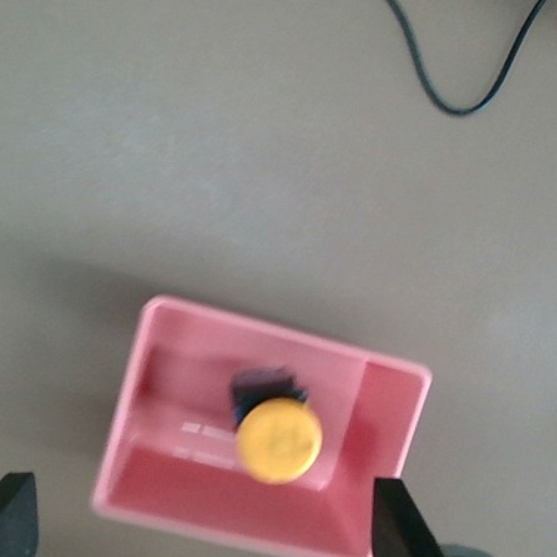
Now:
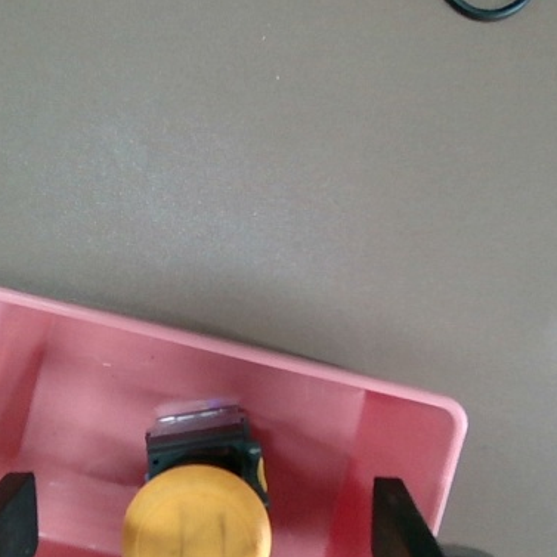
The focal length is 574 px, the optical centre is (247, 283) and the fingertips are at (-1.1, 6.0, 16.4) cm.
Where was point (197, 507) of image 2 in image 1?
[281, 423]
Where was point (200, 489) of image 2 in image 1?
[283, 413]
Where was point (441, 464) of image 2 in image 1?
[413, 405]
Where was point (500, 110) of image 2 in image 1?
[465, 175]
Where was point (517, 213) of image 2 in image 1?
[473, 246]
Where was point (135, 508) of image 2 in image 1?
[246, 424]
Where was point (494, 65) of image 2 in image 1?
[463, 144]
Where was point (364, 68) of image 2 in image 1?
[375, 144]
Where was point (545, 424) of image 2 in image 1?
[482, 384]
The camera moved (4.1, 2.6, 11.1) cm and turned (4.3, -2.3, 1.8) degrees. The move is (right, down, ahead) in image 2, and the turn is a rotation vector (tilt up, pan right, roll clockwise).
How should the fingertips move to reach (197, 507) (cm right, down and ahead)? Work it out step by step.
Same point in image 1: (281, 423)
Lens distortion: small
Without the rotation = (281, 423) rotated by (-4.3, 2.3, -1.8) degrees = (310, 469)
Disparity in x = 310 − 197 = 113 px
Pixels from centre = 310 − 247 = 63 px
Depth = (focal length × move right − pixels from centre × move ahead) ÷ disparity = (574 × 4.1 − 63 × 11.1) ÷ 113 = (2353.4 − 699.3) ÷ 113 = 1654.1 ÷ 113 = 14.6 cm
Right of the camera = (x − centre x) × depth ÷ focal length = (197 − 247) × 14.6 ÷ 574 = -1.3 cm
Down from the camera = (y − centre y) × depth ÷ focal length = (507 − 283) × 14.6 ÷ 574 = 5.7 cm
Offset = (right, down, depth) − fingertips = (-1.3, 5.7, 14.6) − (-1.1, 6.0, 16.4) = (-0.2, -0.3, -1.8) cm
Is that point where the fingertips would close? yes
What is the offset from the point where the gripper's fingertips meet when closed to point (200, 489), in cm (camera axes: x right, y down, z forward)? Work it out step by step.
Same point in image 1: (283, 413)
Lens distortion: small
Without the rotation = (283, 413) rotated by (-4.3, 2.3, -1.8) degrees = (312, 458)
Disparity in x = 312 − 200 = 112 px
Pixels from centre = 312 − 247 = 65 px
Depth = (focal length × move right − pixels from centre × move ahead) ÷ disparity = (574 × 4.1 − 65 × 11.1) ÷ 112 = (2353.4 − 721.5) ÷ 112 = 1631.9 ÷ 112 = 14.6 cm
Right of the camera = (x − centre x) × depth ÷ focal length = (200 − 247) × 14.6 ÷ 574 = -1.2 cm
Down from the camera = (y − centre y) × depth ÷ focal length = (489 − 283) × 14.6 ÷ 574 = 5.2 cm
Offset = (right, down, depth) − fingertips = (-1.2, 5.2, 14.6) − (-1.1, 6.0, 16.4) = (-0.1, -0.8, -1.8) cm
Is that point where the fingertips would close? yes
